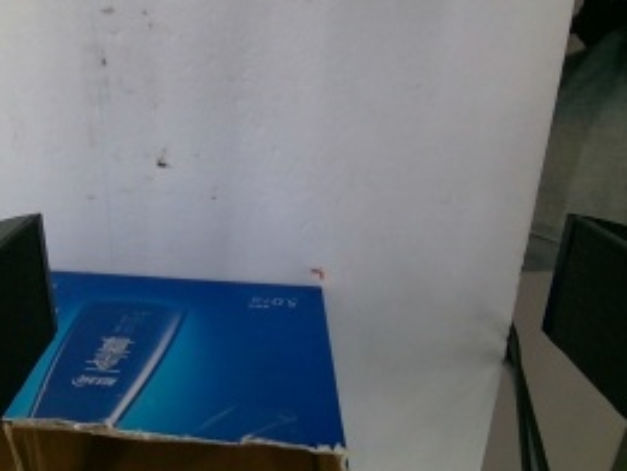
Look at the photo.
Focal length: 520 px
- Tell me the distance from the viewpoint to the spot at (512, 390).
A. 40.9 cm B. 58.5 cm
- A
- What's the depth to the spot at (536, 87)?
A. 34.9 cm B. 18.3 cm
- A
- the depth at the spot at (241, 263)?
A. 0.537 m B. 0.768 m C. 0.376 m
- C
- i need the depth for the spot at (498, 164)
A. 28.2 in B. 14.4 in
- B
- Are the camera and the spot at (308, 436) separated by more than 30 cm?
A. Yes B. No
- B
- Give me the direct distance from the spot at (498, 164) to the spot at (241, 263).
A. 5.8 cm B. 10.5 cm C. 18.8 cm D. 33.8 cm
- C
